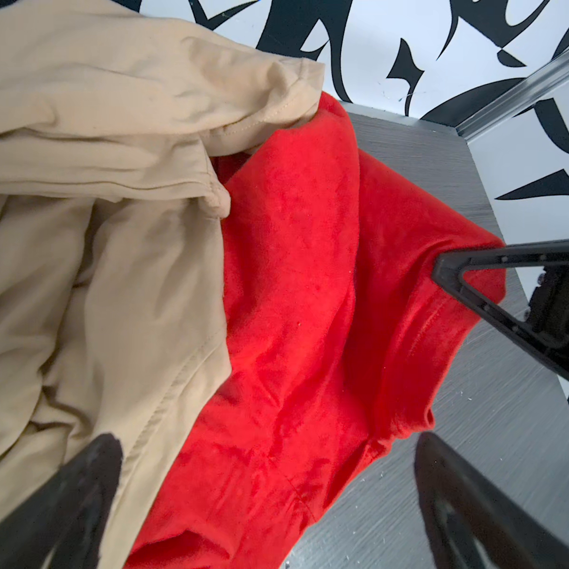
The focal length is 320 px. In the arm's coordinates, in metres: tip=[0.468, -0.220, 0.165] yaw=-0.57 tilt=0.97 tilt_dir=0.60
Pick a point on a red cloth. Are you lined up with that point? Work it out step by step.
Red cloth: pixel (288, 295)
Spot straight below the gripper: (183, 440)
Offset right in the image ≈ 0.053 m
Offset up in the image ≈ 0.072 m
Image right, in the arm's axes = (cos(yaw), sin(yaw)) = (cos(-0.57), sin(-0.57)) = (0.842, -0.540)
Image up, in the arm's axes = (-sin(yaw), cos(yaw)) = (0.540, 0.842)
Move = offset right × image right + offset up × image up = 0.053 × (0.842, -0.540) + 0.072 × (0.540, 0.842) = (0.084, 0.032) m
Target = tip + move = (0.468, -0.220) + (0.084, 0.032) = (0.552, -0.188) m
Distance to move = √(0.084² + 0.032²) = 0.090 m
Lined up (within 0.02 m)? 0.090 ≥ 0.02, so no
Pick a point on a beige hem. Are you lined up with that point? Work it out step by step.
Beige hem: pixel (43, 270)
Spot straight below the gripper: (183, 440)
Offset right in the image ≈ -0.073 m
Offset up in the image ≈ 0.069 m
Image right, in the arm's axes = (cos(yaw), sin(yaw)) = (cos(-0.57), sin(-0.57)) = (0.842, -0.540)
Image up, in the arm's axes = (-sin(yaw), cos(yaw)) = (0.540, 0.842)
Move = offset right × image right + offset up × image up = -0.073 × (0.842, -0.540) + 0.069 × (0.540, 0.842) = (-0.024, 0.098) m
Target = tip + move = (0.468, -0.220) + (-0.024, 0.098) = (0.444, -0.122) m
Distance to move = √((-0.024)² + 0.098²) = 0.101 m
Lined up (within 0.02 m)? 0.101 ≥ 0.02, so no
